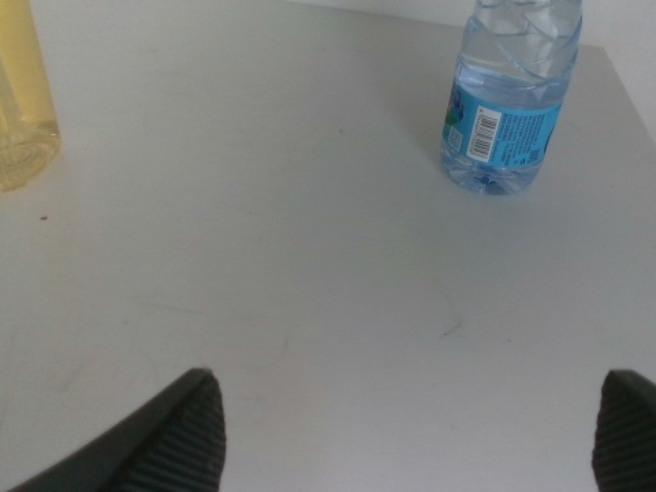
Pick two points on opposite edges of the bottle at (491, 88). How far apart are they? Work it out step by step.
Real size ≈ 6.2 cm
Edges: (454, 80), (561, 103)
Size in the image = √((561 − 454)² + (103 − 80)²) = 109 px
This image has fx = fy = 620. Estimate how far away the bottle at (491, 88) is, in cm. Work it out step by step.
Distance from the camera = focal length × real size ÷ size in the image = 620 × 6.2 ÷ 109 = 35.3 cm
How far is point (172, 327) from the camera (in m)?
0.282
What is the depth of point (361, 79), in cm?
48.4
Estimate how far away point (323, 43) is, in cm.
52.4
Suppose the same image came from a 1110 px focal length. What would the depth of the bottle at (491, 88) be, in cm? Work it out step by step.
Distance from the camera = focal length × real size ÷ size in the image = 1110 × 6.2 ÷ 109 = 63.1 cm
